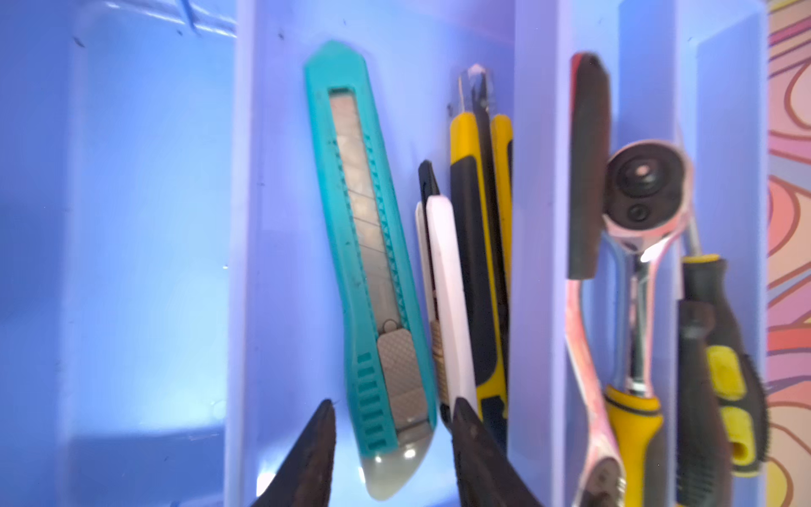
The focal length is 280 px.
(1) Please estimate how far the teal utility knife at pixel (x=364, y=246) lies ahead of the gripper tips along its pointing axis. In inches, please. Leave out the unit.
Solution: 1.3
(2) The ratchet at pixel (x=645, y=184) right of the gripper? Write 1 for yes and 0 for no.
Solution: 1
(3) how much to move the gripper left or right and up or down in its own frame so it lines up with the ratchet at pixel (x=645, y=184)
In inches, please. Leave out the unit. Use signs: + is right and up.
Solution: [3.5, 2.5]
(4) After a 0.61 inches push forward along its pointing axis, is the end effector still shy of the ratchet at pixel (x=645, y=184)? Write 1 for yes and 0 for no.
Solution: 1
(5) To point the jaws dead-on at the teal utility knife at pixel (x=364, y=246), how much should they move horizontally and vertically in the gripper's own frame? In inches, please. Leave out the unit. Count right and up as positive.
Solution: [-0.3, 1.6]
